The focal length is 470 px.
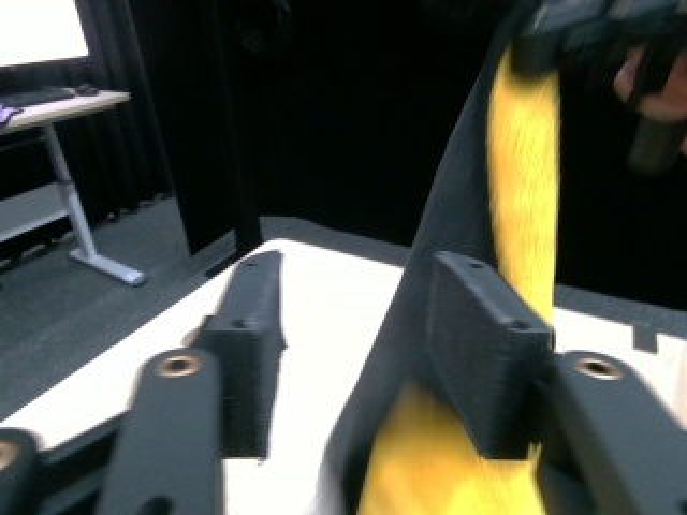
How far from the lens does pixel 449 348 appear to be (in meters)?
0.091

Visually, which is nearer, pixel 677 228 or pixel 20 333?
pixel 677 228

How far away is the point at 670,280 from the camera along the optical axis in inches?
50.82

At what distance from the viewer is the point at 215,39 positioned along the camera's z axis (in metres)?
1.403

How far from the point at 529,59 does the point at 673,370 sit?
1.361 ft

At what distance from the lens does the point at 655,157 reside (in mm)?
296

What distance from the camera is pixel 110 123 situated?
7.601ft

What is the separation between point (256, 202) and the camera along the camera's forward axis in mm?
1766

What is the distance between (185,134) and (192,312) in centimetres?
109.0

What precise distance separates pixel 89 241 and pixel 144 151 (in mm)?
724

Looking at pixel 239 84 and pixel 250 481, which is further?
pixel 239 84

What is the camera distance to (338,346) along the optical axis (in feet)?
1.704

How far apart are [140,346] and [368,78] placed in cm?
125.6

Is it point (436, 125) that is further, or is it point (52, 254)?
point (52, 254)

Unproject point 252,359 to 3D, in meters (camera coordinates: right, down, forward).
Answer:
(-0.015, 0.016, 0.073)

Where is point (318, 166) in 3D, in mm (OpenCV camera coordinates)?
(-96, -347, 1772)

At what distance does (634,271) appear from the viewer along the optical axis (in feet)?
4.310

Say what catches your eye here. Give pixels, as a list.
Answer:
- cloth (462,234)
